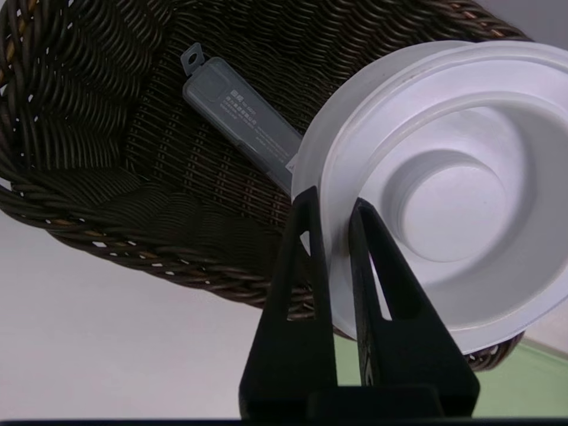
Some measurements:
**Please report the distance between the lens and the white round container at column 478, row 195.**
Approximately 14.9cm.

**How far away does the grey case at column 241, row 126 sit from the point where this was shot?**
Approximately 25.2cm.

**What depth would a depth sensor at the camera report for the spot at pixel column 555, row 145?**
Approximately 14.2cm.

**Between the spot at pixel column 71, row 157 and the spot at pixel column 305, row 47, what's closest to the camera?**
The spot at pixel column 71, row 157.

